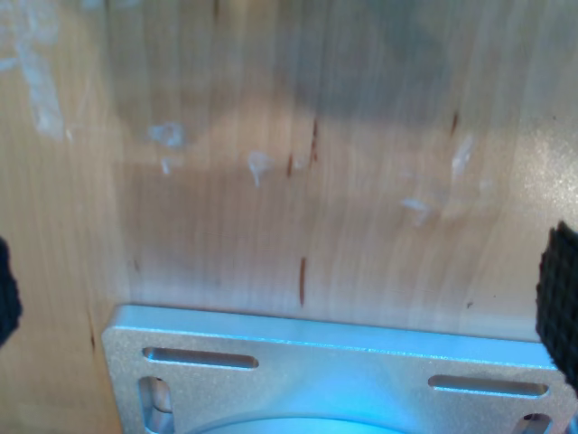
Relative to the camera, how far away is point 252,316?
15.4 cm

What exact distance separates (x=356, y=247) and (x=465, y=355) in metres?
0.045

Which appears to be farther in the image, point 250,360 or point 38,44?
point 250,360

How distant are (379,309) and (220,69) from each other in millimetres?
76

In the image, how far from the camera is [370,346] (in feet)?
0.492

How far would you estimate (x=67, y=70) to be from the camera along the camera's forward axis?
0.377 ft

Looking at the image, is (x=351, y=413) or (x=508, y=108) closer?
(x=508, y=108)

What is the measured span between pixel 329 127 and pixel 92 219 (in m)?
0.064

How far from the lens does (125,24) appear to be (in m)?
0.108

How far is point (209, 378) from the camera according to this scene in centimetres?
16.2

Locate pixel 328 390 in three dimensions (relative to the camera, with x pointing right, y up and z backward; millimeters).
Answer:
(10, -51, -161)

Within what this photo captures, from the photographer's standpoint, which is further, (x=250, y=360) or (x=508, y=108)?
(x=250, y=360)

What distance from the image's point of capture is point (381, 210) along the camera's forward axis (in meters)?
0.129

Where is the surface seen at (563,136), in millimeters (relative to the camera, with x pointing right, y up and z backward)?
(55, 16, -115)

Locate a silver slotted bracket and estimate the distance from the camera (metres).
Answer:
(334, 363), 0.153 metres

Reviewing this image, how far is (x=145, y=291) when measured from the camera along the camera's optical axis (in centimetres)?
15.1

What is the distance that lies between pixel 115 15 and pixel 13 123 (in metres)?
0.037

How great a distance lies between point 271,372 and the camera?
0.518 ft
